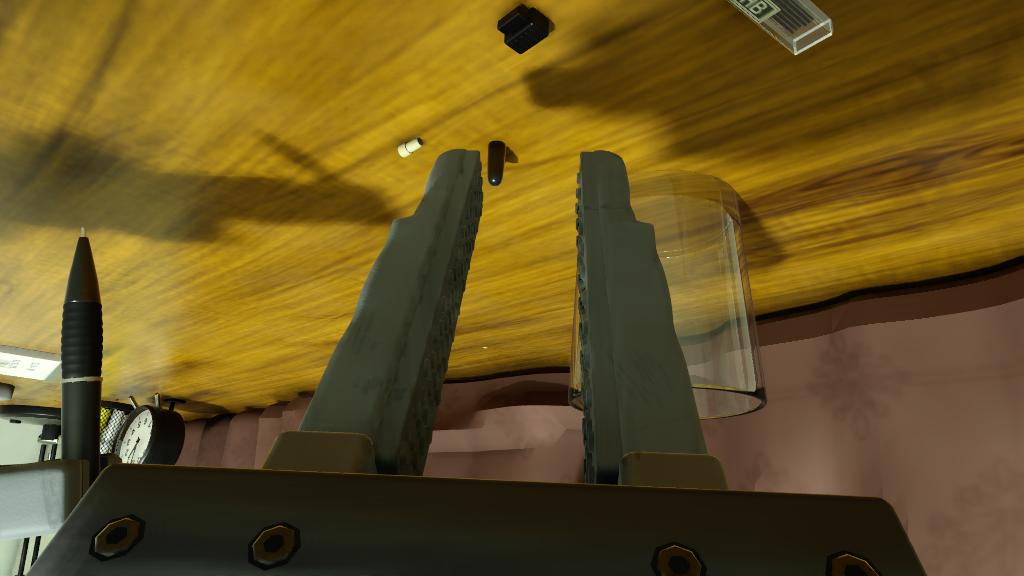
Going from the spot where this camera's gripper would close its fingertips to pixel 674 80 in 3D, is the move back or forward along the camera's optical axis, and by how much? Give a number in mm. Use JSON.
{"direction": "forward", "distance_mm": 43}

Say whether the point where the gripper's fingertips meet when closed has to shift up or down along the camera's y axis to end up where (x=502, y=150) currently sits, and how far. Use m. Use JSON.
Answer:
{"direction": "up", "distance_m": 0.025}

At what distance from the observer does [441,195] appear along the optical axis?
139mm

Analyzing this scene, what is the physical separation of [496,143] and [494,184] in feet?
0.055

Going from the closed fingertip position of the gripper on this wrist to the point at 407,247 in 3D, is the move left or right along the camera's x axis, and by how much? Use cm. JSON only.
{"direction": "left", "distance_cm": 2.5}

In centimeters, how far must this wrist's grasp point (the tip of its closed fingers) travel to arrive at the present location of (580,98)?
6.9

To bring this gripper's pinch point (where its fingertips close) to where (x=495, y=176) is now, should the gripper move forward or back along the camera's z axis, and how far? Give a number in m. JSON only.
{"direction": "forward", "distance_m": 0.077}

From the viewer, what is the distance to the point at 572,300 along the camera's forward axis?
422 mm

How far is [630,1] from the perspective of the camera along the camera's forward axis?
178 millimetres

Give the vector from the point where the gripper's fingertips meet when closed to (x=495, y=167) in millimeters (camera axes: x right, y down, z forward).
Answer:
(-11, -18, 78)

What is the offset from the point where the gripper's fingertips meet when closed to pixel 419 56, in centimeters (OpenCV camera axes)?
(-3.5, -4.6, 3.8)

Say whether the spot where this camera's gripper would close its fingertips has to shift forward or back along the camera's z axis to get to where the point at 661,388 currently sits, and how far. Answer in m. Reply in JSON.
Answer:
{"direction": "back", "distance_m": 0.077}

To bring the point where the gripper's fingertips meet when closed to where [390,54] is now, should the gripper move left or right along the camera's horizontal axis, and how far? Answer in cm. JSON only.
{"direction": "left", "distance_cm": 4.4}

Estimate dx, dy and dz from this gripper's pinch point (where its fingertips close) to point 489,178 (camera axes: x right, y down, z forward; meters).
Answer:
(-0.013, -0.014, 0.078)

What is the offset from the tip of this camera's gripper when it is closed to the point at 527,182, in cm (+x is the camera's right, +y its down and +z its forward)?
(0.2, -1.8, 11.1)

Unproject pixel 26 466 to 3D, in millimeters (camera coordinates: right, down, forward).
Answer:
(-124, 46, 161)

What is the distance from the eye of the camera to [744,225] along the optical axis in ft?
1.006

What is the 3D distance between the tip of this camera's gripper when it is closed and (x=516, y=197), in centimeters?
12.5
